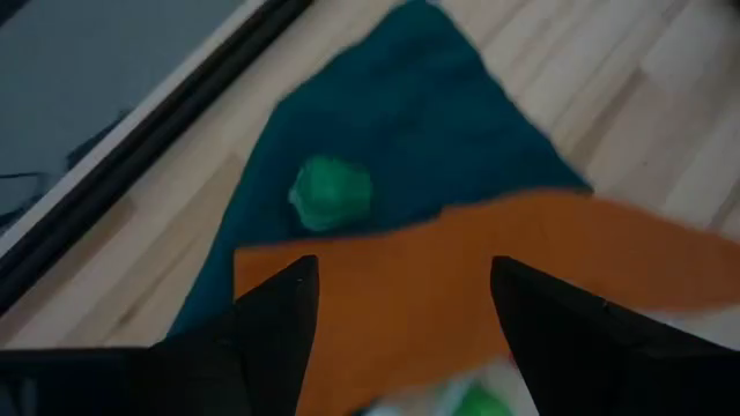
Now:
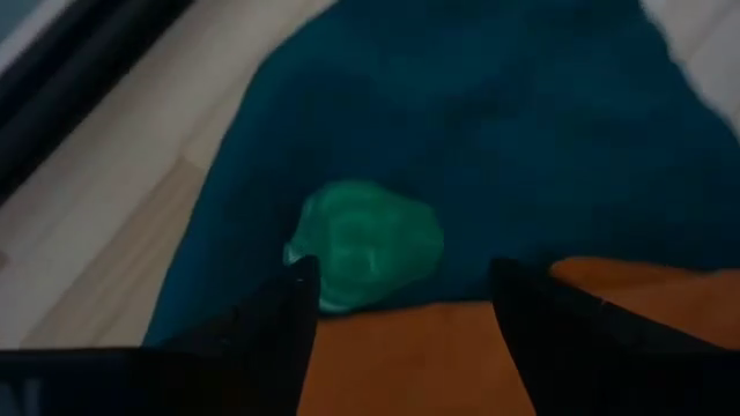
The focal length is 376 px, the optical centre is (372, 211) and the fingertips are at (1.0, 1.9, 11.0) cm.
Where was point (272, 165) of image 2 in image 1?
[282, 155]
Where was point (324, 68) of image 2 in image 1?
[310, 107]
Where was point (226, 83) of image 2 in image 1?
[264, 108]
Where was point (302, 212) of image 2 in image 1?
[297, 175]
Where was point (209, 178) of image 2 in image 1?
[247, 168]
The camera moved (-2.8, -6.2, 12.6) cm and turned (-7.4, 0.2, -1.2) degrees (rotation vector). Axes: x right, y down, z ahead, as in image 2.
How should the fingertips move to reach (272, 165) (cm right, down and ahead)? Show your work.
Match in image 1: (282, 155)
Lens distortion: small
Corrected for the turn = (282, 155) rotated by (7.4, -0.2, 1.2) degrees = (280, 102)
Parallax in y = 102 - 165 = -63 px
Pixels from centre = 102 - 211 = -109 px
Depth = (focal length * move down - pixels from centre * move ahead) / parallax = (376 * (-6.2) - (-109) * 12.6) / (-63) = (-2331.2 - (-1373.4)) / (-63) = -957.8 / (-63) = 15.2 cm
Right of the camera = (x - centre x) * depth / focal length = (272 - 372) * 15.2 / 376 = -4.0 cm
Down from the camera = (y - centre y) * depth / focal length = (165 - 211) * 15.2 / 376 = -1.9 cm
Offset = (right, down, depth) - fingertips = (-4.0, -1.9, 15.2) - (1.0, 1.9, 11.0) = (-5.0, -3.8, 4.2) cm
Is that point where the fingertips would close? no
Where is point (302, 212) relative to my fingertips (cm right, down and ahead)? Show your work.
Match in image 1: (297, 175)
Lens distortion: small
Corrected for the turn = (297, 175) rotated by (7.4, -0.2, 1.2) degrees = (295, 123)
Parallax in y = 123 - 212 = -89 px
Pixels from centre = 123 - 211 = -88 px
Depth = (focal length * move down - pixels from centre * move ahead) / parallax = (376 * (-6.2) - (-88) * 12.6) / (-89) = (-2331.2 - (-1108.8)) / (-89) = -1222.4 / (-89) = 13.7 cm
Right of the camera = (x - centre x) * depth / focal length = (302 - 372) * 13.7 / 376 = -2.6 cm
Down from the camera = (y - centre y) * depth / focal length = (212 - 211) * 13.7 / 376 = 0.0 cm
Offset = (right, down, depth) - fingertips = (-2.6, 0.0, 13.7) - (1.0, 1.9, 11.0) = (-3.6, -1.9, 2.7) cm
Is that point where the fingertips would close? no
